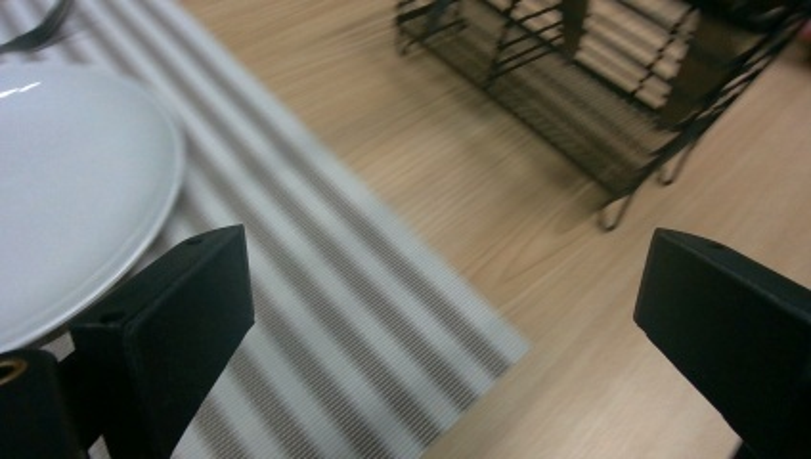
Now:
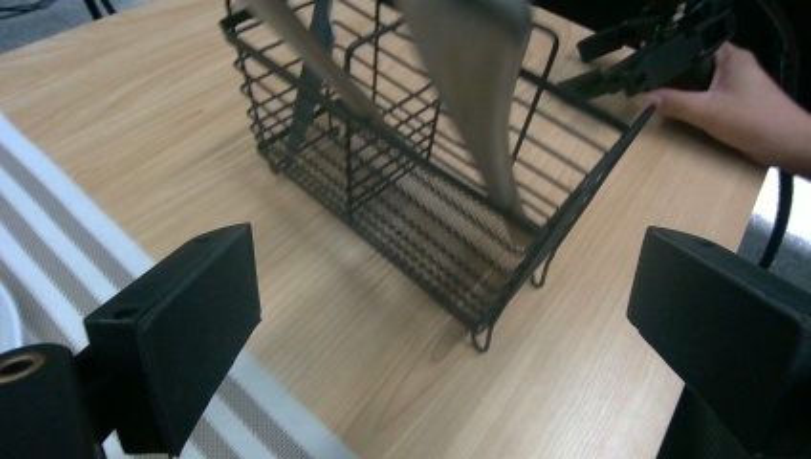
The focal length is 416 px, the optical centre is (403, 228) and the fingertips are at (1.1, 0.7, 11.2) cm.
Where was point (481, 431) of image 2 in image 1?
[605, 299]
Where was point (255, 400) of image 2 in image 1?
[386, 236]
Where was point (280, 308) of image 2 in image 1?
[407, 167]
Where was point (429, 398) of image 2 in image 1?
[554, 262]
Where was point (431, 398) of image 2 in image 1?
[556, 262]
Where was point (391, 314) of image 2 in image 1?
[517, 185]
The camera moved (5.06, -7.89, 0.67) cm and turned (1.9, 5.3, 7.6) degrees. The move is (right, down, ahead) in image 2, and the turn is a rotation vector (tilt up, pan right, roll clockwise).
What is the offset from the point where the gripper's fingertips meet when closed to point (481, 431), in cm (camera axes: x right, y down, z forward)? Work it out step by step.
Match in image 1: (605, 299)
Lens distortion: small
With the camera's turn undone = (605, 299) rotated by (-1.9, -5.3, -7.6) degrees = (568, 286)
Shift in y = 286 − 431 = -145 px
Pixels from centre = 286 − 228 = 58 px
Depth = (focal length × move down − pixels from centre × move ahead) ÷ shift = (416 × (-7.89) − 58 × 0.67) ÷ (-145) = (-3282.24 − 38.86) ÷ (-145) = -3321.1 ÷ (-145) = 22.9 cm
Right of the camera = (x − centre x) × depth ÷ focal length = (481 − 403) × 22.9 ÷ 416 = 4.3 cm
Down from the camera = (y − centre y) × depth ÷ focal length = (431 − 228) × 22.9 ÷ 416 = 11.2 cm
From the fingertips = (right, down, depth) − fingertips = (4.3, 11.2, 22.9) − (1.1, 0.7, 11.2) = (3.2, 10.5, 11.7) cm
Would the fingertips close on that exact spot? no
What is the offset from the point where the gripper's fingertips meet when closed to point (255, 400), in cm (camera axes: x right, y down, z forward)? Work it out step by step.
Match in image 1: (386, 236)
Lens distortion: small
With the camera's turn undone = (386, 236) rotated by (-1.9, -5.3, -7.6) degrees = (349, 255)
Shift in y = 255 − 400 = -145 px
Pixels from centre = 255 − 228 = 27 px
Depth = (focal length × move down − pixels from centre × move ahead) ÷ shift = (416 × (-7.89) − 27 × 0.67) ÷ (-145) = (-3282.24 − 18.09) ÷ (-145) = -3300.33 ÷ (-145) = 22.8 cm
Right of the camera = (x − centre x) × depth ÷ focal length = (255 − 403) × 22.8 ÷ 416 = -8.1 cm
Down from the camera = (y − centre y) × depth ÷ focal length = (400 − 228) × 22.8 ÷ 416 = 9.4 cm
From the fingertips = (right, down, depth) − fingertips = (-8.1, 9.4, 22.8) − (1.1, 0.7, 11.2) = (-9.2, 8.7, 11.6) cm
Would the fingertips close on that exact spot? no
